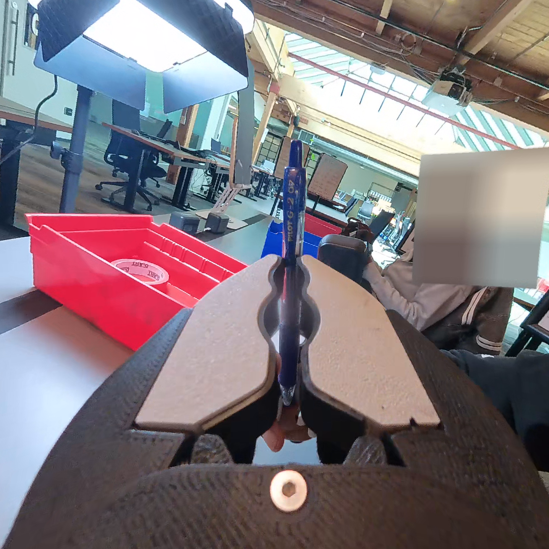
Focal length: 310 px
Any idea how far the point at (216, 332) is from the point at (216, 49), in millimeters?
~461 millimeters.
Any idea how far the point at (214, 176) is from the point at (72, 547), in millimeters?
~5304 millimeters.
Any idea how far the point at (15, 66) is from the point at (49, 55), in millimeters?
~5541 millimeters.
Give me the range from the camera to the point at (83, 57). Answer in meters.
~0.54 meters.
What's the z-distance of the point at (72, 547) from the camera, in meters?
~0.04 meters.
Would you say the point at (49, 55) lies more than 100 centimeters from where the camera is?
No.
